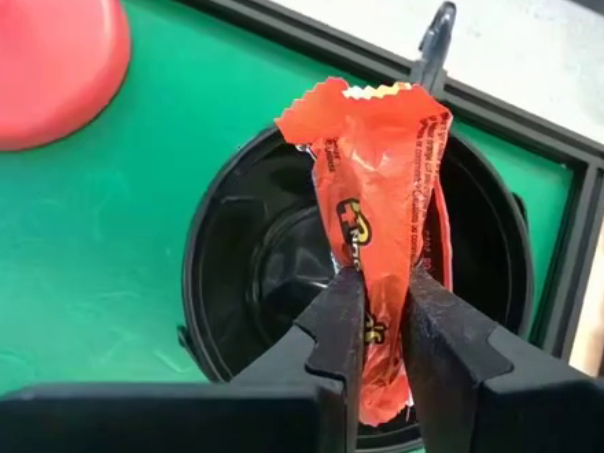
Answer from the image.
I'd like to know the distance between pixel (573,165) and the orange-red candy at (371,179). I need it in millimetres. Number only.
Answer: 294
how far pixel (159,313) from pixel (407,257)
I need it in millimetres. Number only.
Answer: 234
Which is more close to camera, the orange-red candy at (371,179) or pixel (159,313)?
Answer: orange-red candy at (371,179)
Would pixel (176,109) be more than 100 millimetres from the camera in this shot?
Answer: Yep
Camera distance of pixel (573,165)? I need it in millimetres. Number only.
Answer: 308
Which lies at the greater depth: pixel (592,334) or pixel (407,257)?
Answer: pixel (592,334)
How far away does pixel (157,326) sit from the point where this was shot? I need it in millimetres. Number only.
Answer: 287
